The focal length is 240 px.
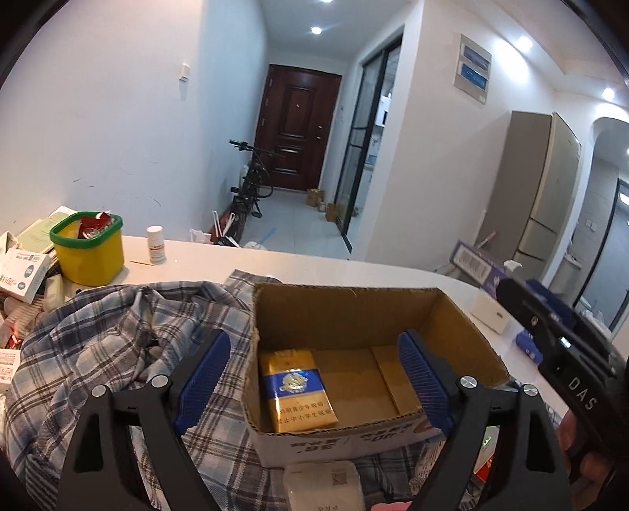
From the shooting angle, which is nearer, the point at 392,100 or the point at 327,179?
the point at 392,100

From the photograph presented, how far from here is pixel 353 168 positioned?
8.346 ft

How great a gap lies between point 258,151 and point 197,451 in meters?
2.118

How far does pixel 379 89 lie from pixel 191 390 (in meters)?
2.670

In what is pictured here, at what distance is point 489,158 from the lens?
4.445 feet

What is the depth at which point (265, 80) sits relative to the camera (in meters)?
2.975

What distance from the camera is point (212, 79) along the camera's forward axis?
3.826ft

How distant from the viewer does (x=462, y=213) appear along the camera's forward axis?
1580 mm

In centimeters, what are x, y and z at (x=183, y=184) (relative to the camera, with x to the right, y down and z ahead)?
(-78.6, -48.7, 124.6)

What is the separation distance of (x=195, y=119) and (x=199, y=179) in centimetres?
46.1

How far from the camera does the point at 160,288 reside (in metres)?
0.260

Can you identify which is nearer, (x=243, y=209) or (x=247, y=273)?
(x=247, y=273)

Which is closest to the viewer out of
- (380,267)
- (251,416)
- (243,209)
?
(251,416)

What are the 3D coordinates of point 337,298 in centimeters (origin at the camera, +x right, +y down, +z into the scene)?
(2.2, 3.0, 22.4)

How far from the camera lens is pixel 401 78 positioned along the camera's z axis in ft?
3.935

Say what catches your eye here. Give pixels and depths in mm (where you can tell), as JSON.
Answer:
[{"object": "white table", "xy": [315, 263], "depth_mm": 473}, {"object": "rumpled plaid shirt", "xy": [118, 334], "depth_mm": 192}, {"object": "small white bottle", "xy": [156, 244], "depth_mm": 354}, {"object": "yellow tub", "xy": [89, 247]}, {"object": "box", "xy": [346, 440], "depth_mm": 125}]

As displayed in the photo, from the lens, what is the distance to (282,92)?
3142mm

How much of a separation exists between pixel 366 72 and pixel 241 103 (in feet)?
5.047
